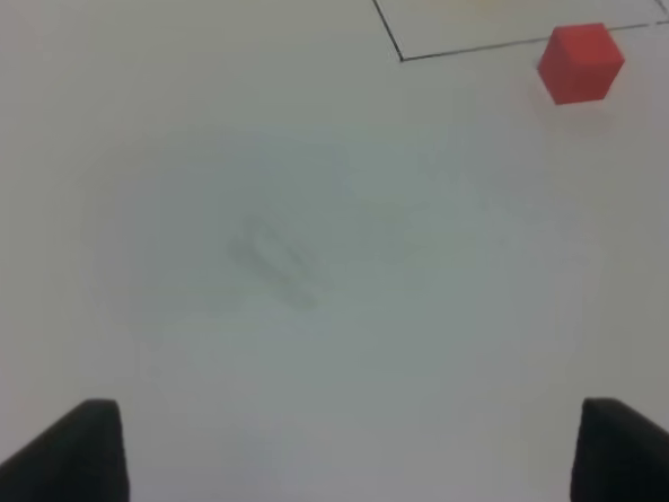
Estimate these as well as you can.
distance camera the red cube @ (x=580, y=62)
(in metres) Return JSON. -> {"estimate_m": 0.437}
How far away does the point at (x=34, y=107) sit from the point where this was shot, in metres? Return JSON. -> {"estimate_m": 0.428}
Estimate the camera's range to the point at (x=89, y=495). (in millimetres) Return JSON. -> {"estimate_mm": 99}
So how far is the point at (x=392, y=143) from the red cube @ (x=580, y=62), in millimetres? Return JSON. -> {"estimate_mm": 130}
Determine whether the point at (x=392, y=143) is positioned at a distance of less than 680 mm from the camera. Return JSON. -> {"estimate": true}
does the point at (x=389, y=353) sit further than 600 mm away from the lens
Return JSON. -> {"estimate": false}
